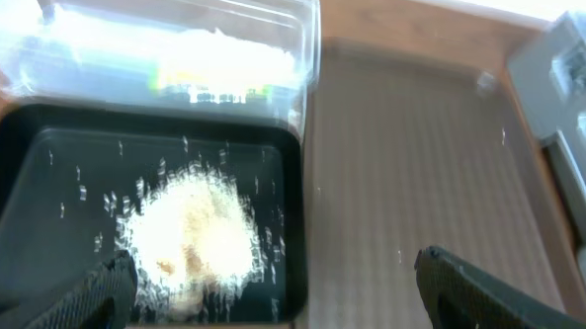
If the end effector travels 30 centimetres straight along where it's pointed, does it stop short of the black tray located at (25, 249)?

No

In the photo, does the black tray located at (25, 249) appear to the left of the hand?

Yes

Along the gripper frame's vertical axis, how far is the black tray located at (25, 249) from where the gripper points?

11.6 centimetres down

